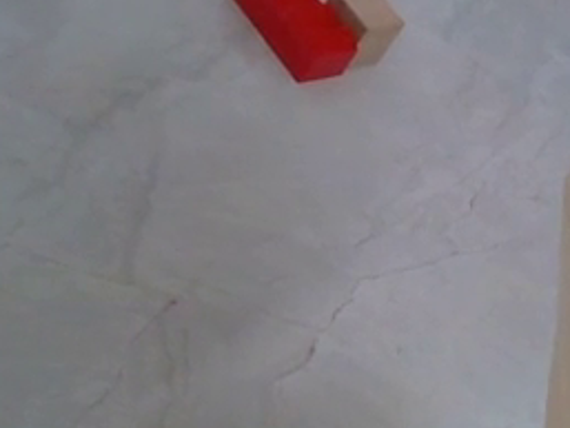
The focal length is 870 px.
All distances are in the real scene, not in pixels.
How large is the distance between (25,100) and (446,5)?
29.2 centimetres

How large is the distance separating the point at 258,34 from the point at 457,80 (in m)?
0.126

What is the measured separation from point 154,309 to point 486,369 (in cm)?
14.2

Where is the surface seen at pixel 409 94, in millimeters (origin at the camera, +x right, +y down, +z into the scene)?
(67, -64, 462)

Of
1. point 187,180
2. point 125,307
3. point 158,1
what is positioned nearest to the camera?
point 125,307

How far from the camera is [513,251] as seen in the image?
41.8 centimetres

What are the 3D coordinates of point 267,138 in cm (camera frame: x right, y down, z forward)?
(-0.7, -3.4, 39.3)

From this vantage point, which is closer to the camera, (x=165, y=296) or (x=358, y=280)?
(x=165, y=296)

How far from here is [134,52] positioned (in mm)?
389

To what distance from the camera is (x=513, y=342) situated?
38.0 centimetres

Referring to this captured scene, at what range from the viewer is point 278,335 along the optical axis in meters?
0.329

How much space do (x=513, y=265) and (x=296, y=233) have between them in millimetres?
116

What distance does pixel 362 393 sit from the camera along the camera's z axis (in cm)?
32.9

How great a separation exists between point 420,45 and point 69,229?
9.99 inches

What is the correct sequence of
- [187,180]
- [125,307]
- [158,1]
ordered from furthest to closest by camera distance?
[158,1]
[187,180]
[125,307]

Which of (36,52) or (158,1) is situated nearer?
(36,52)

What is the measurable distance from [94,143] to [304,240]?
0.091 metres

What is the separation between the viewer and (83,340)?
296 millimetres

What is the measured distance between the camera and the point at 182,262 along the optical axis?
331 mm

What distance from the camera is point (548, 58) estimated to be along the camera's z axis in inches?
21.95

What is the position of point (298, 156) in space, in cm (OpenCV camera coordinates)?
(0.7, -2.6, 39.4)

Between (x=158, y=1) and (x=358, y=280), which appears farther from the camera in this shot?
(x=158, y=1)

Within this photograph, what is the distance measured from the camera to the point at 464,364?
35.9 centimetres
